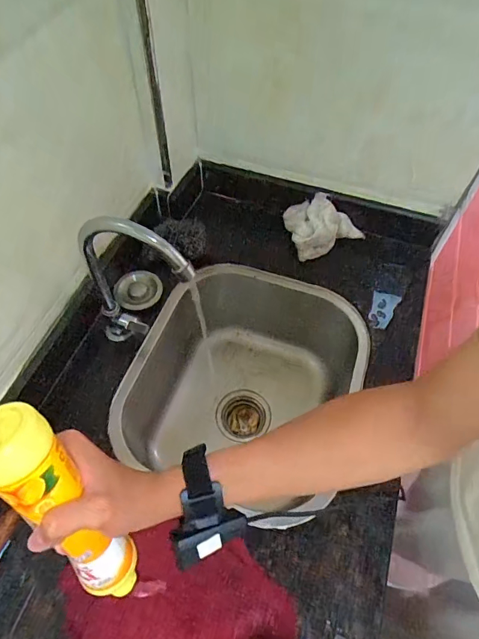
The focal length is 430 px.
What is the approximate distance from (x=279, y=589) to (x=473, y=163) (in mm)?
767

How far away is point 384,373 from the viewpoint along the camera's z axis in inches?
41.70

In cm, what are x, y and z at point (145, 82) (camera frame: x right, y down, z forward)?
(-14.9, -37.7, 67.7)

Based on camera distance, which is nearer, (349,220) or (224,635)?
(224,635)

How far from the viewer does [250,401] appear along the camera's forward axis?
35.39 inches

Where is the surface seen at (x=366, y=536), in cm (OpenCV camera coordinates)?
(16.9, 28.9, 56.8)

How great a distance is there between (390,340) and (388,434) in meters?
0.71

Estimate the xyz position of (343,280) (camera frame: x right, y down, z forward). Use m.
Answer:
(0.235, -0.089, 0.959)

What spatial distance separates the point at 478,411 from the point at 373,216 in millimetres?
606

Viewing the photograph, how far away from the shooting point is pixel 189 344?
84.9cm

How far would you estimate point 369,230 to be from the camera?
879 millimetres

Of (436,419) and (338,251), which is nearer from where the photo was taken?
(436,419)

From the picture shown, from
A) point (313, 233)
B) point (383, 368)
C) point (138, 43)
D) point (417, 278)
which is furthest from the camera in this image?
point (383, 368)

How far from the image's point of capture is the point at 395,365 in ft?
3.44

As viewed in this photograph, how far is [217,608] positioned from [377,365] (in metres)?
0.69

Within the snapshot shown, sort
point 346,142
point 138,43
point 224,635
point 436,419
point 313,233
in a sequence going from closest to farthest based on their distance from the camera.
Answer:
point 436,419 → point 224,635 → point 138,43 → point 346,142 → point 313,233

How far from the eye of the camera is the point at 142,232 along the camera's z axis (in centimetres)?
48.8

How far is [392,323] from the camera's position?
3.302 ft

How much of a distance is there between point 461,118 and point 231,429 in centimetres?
69.5

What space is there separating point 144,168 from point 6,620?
0.71 m

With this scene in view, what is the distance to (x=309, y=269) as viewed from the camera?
980mm

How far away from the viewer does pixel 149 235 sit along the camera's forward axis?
0.49 meters

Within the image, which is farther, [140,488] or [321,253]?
[321,253]
